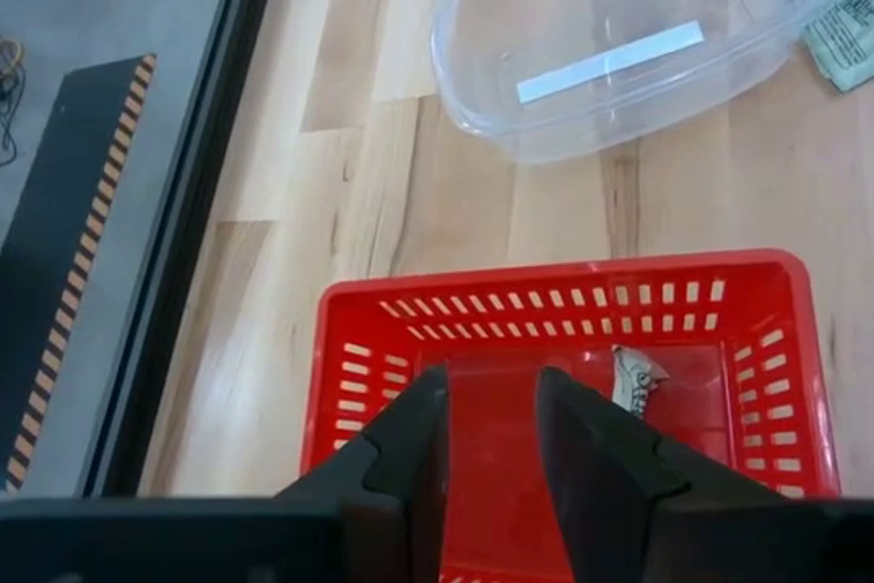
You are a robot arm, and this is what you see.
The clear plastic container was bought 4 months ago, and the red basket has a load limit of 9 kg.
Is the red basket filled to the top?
No, the red basket is mostly empty.

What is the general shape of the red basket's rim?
Rectangular with rounded corners

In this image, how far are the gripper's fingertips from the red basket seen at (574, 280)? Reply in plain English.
The fingertips are 6.7 cm from the red basket seen at (574, 280).

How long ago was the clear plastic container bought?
4 months ago

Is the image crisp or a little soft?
A little soft

